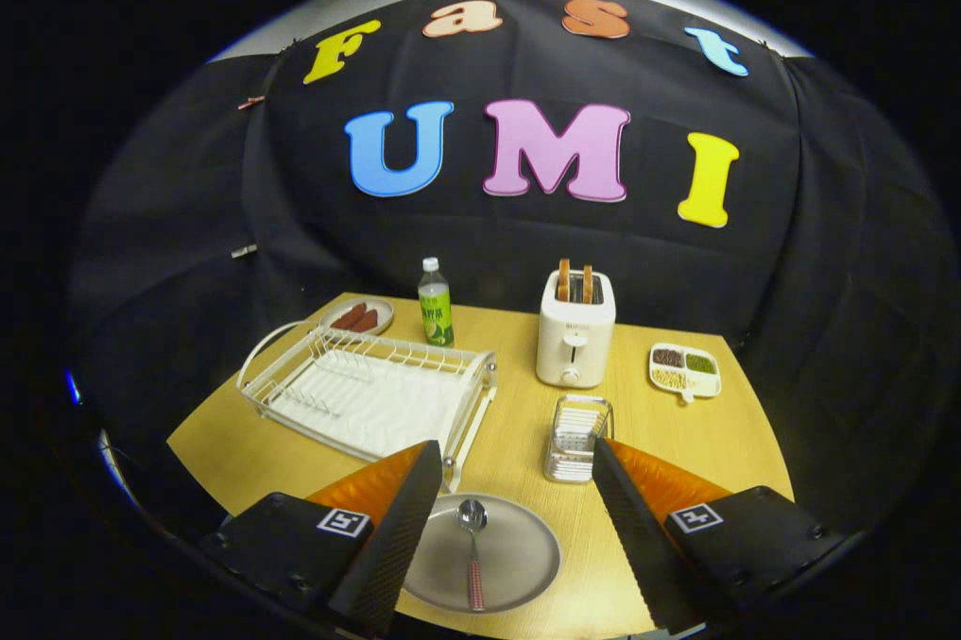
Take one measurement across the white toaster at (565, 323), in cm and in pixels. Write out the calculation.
Real size ≈ 11.5 cm
Endpoints: (540, 318), (612, 333)
Size in the image = sqrt((612 - 540)^2 + (333 - 318)^2) = 74 px
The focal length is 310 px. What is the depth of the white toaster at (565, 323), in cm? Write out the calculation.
Distance from the camera = focal length * real size / size in the image = 310 * 11.5 / 74 = 48.2 cm
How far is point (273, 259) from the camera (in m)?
0.805
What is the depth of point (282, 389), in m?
0.464
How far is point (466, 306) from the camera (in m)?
0.794
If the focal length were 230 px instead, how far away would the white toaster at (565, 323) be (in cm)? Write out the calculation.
Distance from the camera = focal length * real size / size in the image = 230 * 11.5 / 74 = 35.7 cm
